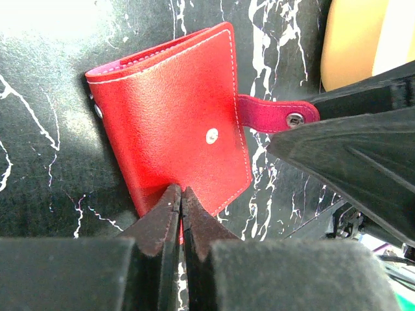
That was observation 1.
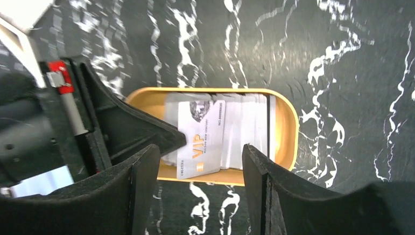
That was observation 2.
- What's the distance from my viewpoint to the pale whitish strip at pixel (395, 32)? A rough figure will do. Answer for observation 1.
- 29 cm.
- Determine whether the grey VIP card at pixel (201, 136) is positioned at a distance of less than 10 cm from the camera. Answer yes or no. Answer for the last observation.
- No.
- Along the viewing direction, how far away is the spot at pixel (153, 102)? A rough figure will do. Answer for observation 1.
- 12 cm.
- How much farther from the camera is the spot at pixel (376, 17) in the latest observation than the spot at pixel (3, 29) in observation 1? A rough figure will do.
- 15 cm.
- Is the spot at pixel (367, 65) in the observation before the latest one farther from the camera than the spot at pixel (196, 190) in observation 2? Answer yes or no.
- No.
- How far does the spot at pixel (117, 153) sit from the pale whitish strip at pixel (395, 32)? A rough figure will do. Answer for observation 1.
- 31 cm.
